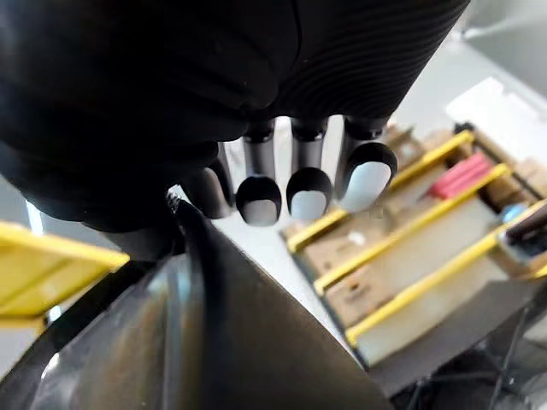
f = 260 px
Q: For my depth test, please say which of point (x=55, y=75) and point (x=248, y=108) is the farther object.
A: point (x=248, y=108)
Q: Estimate how far from the lens point (x=397, y=61) is. Answer in centimeters. Roughly is fine.
A: 7
Q: Find the real distance, not the image one, between point (x=248, y=108) and point (x=397, y=61). Answer in centimeters. Roughly is fine.
A: 4
Q: What depth would a depth sensor at the camera report for point (x=418, y=61)? Answer in centimeters. Roughly is fine.
A: 7
Q: Guess how far point (x=172, y=252) is from the lens. Answer in centimeters. Roughly is fine.
A: 8
Q: What depth does the camera see point (x=110, y=292) at? Answer in centimeters. Roughly is fine.
A: 8
Q: Where along the depth axis is point (x=367, y=121), counting from the camera? Answer in centimeters. Roughly is fine.
A: 10
